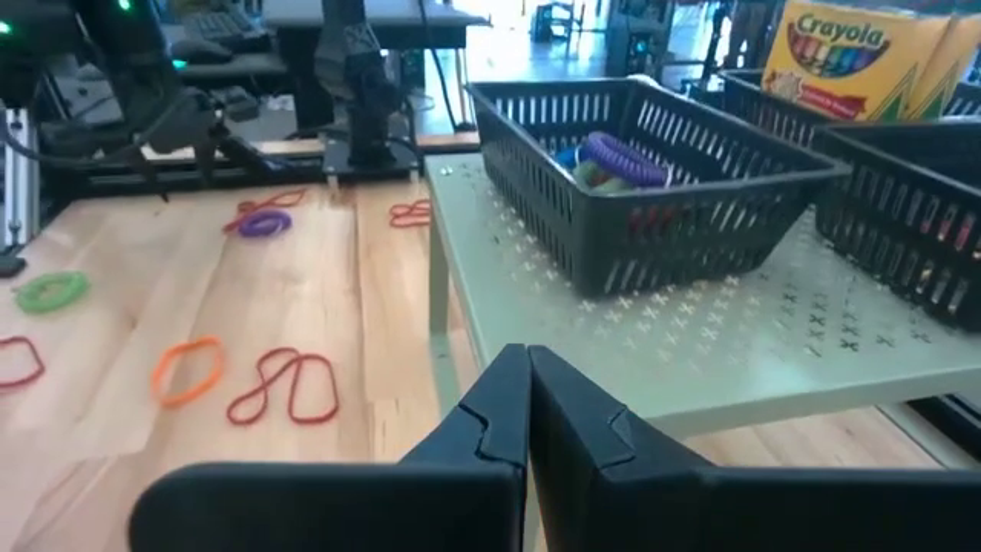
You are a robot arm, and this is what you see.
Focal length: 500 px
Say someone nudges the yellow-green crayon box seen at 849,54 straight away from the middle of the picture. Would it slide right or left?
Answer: Right.
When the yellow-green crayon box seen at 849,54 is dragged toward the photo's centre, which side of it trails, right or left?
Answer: Right.
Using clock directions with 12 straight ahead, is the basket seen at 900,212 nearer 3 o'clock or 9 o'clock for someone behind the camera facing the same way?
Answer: 3 o'clock.
